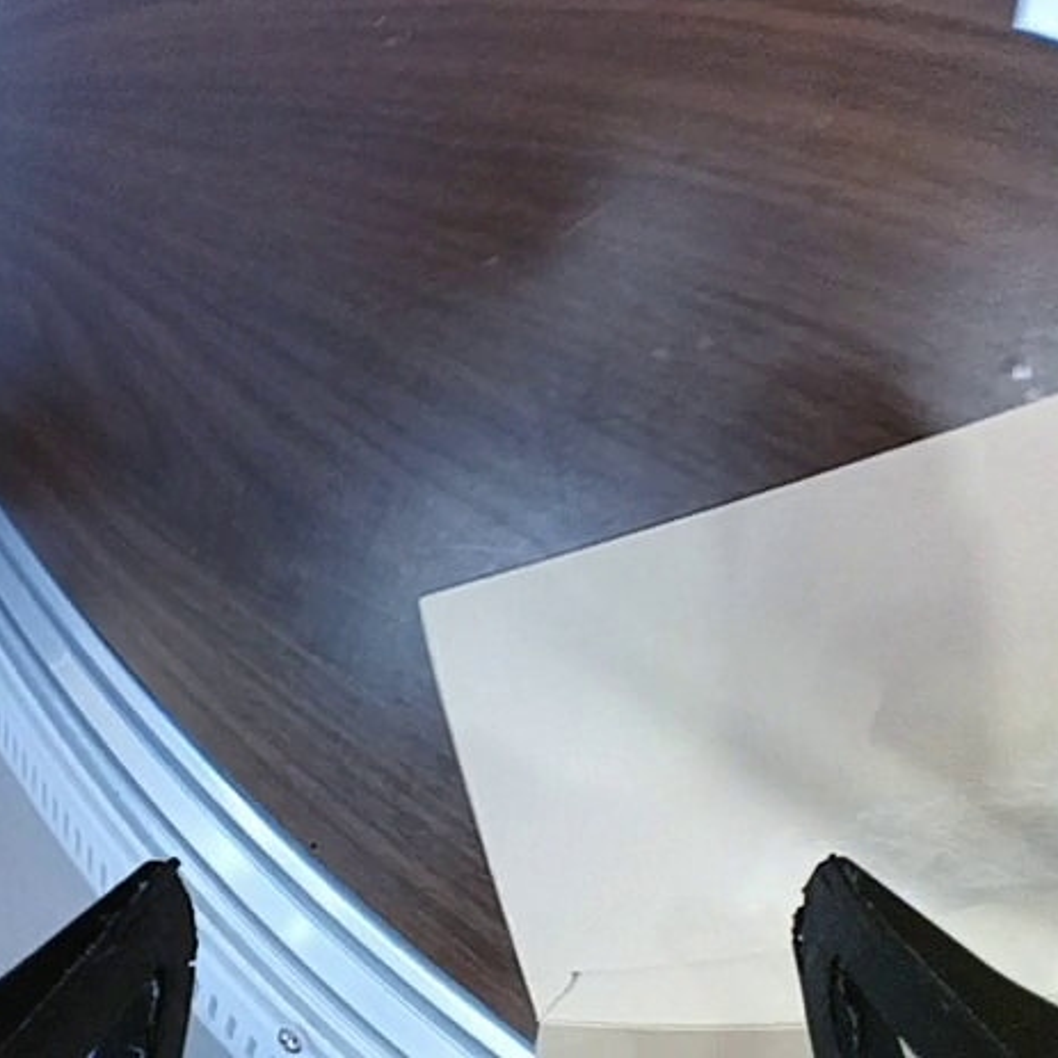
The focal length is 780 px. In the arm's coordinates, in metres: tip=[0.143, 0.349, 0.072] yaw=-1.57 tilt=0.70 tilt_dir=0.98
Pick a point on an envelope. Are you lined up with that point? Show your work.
Envelope: pixel (917, 659)
Where the gripper would land if it went straight down: (674, 772)
Gap right in the image: about 0.044 m
Gap up in the image: about 0.026 m
Image right, in the arm's axes = (cos(yaw), sin(yaw)) = (cos(-1.57), sin(-1.57)) = (0.001, -1.000)
Image up, in the arm's axes = (-sin(yaw), cos(yaw)) = (1.000, 0.001)
Move = gap right * image right + gap up * image up = 0.044 * (0.001, -1.000) + 0.026 * (1.000, 0.001) = (0.026, -0.044) m
Goal = tip + move = (0.143, 0.349) + (0.026, -0.044) = (0.169, 0.305) m
Distance to move = sqrt(0.026^2 + (-0.044)^2) = 0.051 m
Lined up (within 0.02 m)? 0.051 >= 0.02, so no
